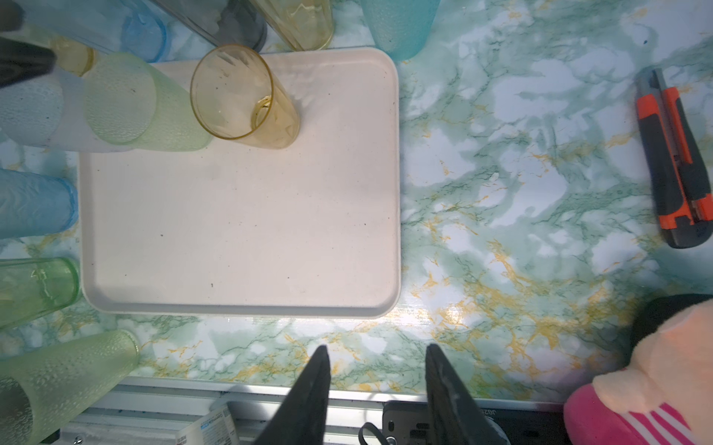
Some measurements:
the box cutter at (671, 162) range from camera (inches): 9
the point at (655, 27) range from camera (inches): 10
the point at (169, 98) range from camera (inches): 9
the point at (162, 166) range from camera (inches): 12
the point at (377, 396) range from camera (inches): 11
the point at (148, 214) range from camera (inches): 12
